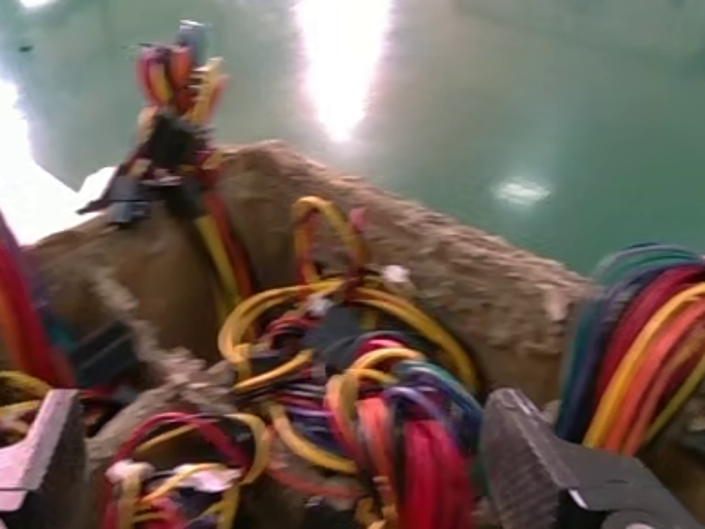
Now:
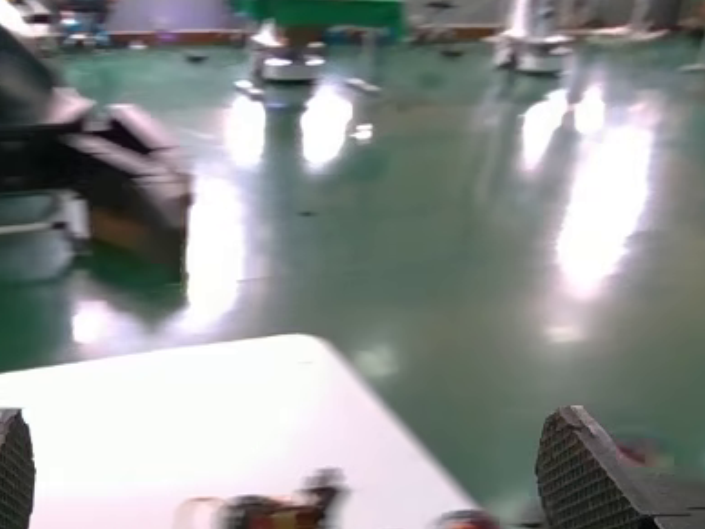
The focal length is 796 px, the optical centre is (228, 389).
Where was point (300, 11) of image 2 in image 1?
out of view
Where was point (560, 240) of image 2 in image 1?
[300, 11]
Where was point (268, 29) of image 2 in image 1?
out of view
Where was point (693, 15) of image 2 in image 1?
out of view
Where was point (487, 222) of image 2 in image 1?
[228, 16]
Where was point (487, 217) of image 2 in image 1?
[227, 11]
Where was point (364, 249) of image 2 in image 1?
[105, 75]
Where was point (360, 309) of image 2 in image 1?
[113, 138]
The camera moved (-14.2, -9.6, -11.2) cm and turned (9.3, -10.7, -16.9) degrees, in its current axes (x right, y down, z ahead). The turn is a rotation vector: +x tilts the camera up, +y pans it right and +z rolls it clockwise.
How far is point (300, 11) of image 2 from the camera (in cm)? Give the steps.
Same point in image 1: out of view, so can't triangulate
Depth ≈ 474.9 cm
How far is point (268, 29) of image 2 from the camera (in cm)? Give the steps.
Same point in image 1: out of view, so can't triangulate
Depth ≈ 485.0 cm
